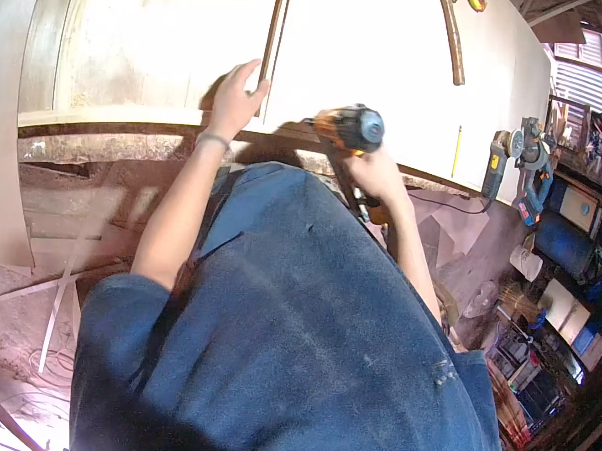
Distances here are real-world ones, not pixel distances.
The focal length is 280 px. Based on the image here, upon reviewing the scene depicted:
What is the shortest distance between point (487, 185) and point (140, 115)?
1027 millimetres

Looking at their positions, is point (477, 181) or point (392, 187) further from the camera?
point (477, 181)

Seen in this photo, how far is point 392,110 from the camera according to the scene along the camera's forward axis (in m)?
0.597

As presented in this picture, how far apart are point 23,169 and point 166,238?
1346mm

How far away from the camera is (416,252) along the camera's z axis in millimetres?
385

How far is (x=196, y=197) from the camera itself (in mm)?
390

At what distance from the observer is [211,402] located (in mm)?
157

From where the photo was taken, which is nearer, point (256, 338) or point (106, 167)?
point (256, 338)

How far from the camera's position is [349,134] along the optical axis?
0.350m

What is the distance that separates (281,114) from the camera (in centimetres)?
51.8

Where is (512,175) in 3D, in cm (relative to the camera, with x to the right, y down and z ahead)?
(90.3, -22.2, 91.6)

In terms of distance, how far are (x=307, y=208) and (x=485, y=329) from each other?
4245 millimetres

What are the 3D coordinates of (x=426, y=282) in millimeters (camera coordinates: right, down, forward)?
(190, 80, 385)

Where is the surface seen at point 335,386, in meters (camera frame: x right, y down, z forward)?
(0.029, 0.114, 0.178)

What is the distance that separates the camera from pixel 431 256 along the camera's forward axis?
6.733 feet

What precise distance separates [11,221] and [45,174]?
0.895 m

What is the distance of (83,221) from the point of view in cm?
107.3

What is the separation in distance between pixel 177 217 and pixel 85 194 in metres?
1.097

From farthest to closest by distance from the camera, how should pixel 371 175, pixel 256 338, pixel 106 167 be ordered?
pixel 106 167
pixel 371 175
pixel 256 338

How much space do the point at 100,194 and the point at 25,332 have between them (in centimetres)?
132.1

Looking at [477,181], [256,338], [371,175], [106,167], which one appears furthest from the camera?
[106,167]

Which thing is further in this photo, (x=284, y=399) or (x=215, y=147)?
(x=215, y=147)

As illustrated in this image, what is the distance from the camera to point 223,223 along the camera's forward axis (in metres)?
0.378
